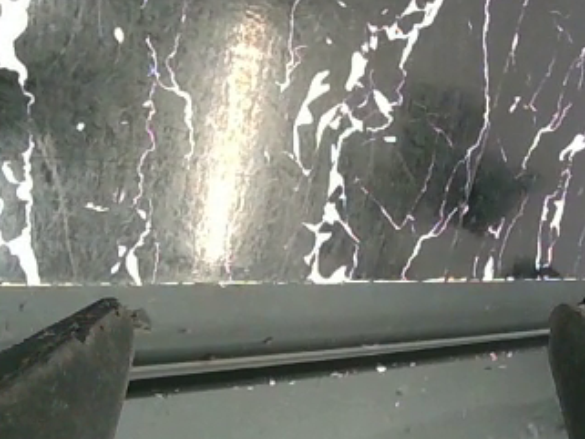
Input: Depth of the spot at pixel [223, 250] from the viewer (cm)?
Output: 26.6cm
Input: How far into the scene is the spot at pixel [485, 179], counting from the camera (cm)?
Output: 33.6cm
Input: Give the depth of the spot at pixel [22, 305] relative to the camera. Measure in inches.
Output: 9.6in
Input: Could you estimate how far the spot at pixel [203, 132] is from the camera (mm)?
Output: 245mm
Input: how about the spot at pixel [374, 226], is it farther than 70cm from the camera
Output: no
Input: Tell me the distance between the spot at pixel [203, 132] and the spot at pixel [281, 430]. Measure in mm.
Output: 140mm
